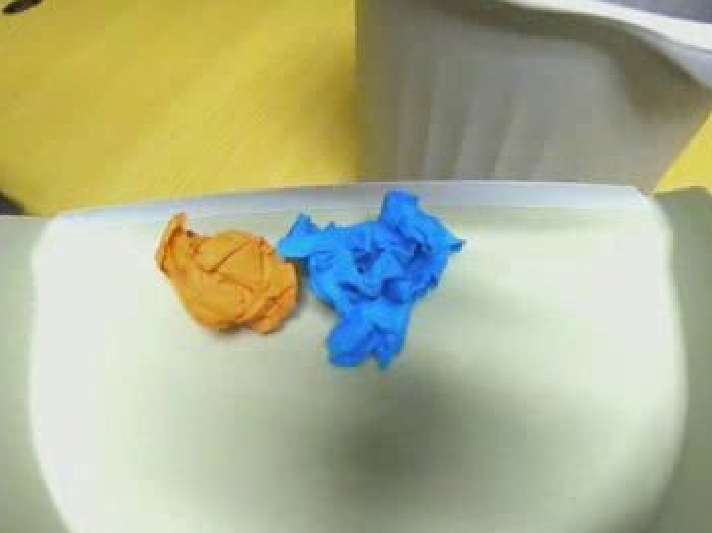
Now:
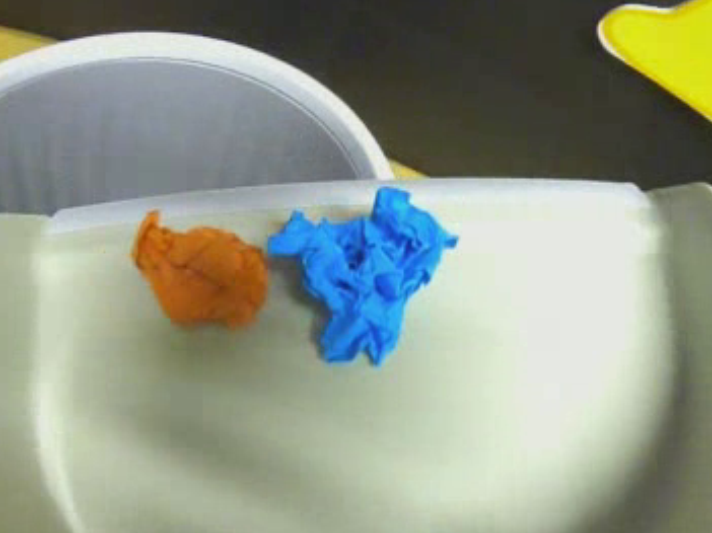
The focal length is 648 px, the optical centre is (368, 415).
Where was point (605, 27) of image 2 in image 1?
out of view
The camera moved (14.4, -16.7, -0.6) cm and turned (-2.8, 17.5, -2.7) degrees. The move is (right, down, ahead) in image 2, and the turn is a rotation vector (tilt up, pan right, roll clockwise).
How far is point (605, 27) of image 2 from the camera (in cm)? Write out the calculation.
In image 1: out of view, so can't triangulate
Depth: about 30.0 cm
